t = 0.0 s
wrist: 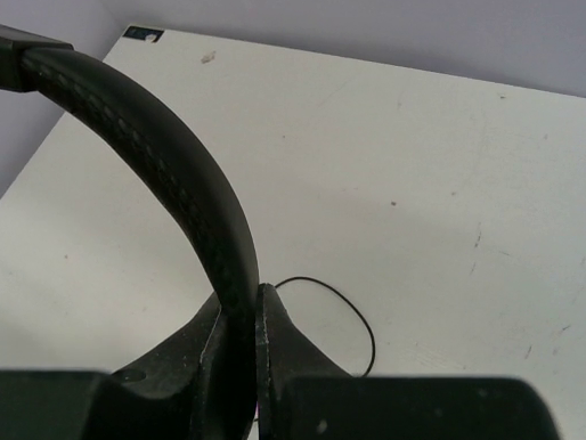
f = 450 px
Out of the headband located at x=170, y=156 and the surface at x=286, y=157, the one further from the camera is the surface at x=286, y=157.
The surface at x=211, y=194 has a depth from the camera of 10.6cm.
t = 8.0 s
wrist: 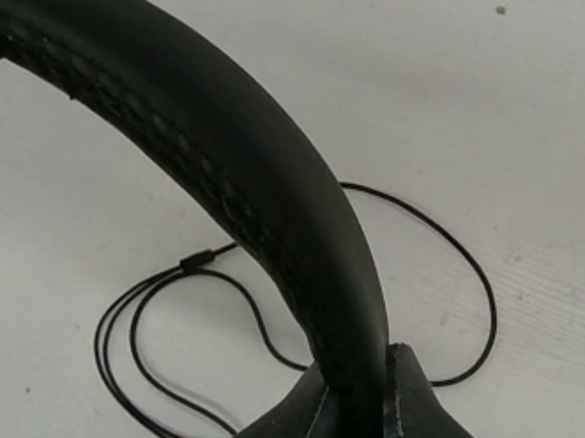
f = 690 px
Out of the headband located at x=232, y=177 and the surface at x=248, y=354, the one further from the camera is the surface at x=248, y=354.
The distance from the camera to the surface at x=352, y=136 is 44.3cm.
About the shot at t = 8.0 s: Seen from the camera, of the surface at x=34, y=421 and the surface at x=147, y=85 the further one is the surface at x=34, y=421.
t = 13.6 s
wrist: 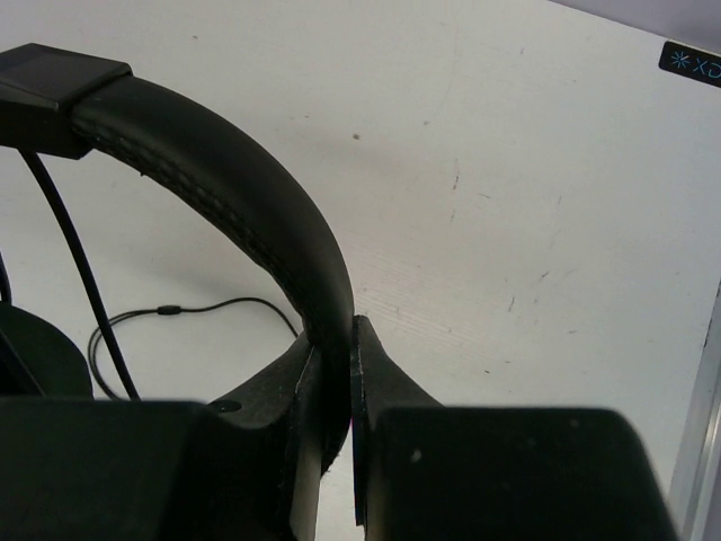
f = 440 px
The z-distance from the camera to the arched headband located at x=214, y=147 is 9.2cm.
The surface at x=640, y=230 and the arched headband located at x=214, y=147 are 46.5cm apart.
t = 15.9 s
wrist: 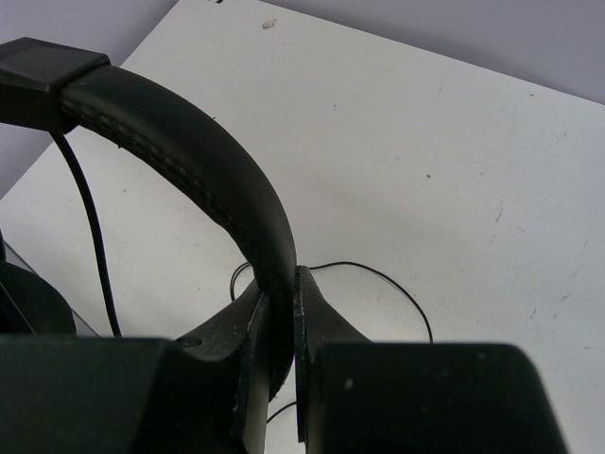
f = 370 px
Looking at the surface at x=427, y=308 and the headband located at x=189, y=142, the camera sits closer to the headband located at x=189, y=142.
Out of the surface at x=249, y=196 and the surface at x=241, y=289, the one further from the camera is the surface at x=241, y=289.
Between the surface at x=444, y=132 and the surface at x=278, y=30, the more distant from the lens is the surface at x=278, y=30.
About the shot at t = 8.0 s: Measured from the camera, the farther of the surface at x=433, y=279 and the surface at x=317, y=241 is the surface at x=433, y=279.
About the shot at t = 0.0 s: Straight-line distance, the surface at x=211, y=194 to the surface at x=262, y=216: 53.7cm.
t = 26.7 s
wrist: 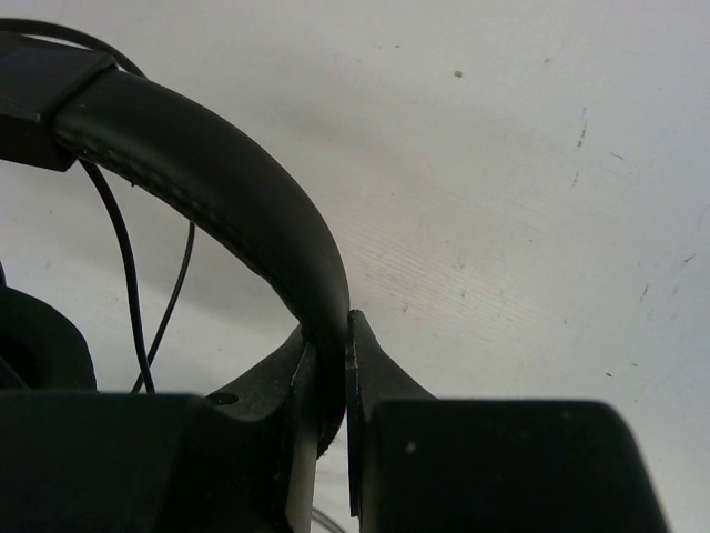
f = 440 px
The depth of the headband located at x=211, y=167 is 8.9cm.
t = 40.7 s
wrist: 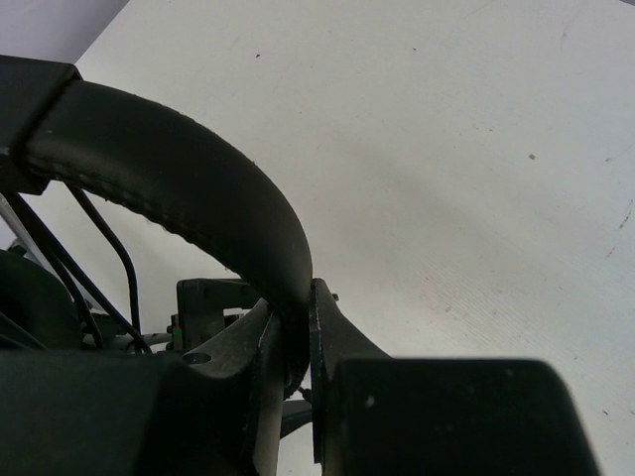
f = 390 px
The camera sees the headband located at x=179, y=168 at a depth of 8.4cm.
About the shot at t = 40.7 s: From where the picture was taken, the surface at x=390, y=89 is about 50.4cm away.
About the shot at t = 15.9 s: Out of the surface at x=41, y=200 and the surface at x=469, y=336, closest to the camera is the surface at x=469, y=336.
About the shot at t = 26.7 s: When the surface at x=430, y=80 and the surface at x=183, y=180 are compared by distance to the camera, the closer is the surface at x=183, y=180.
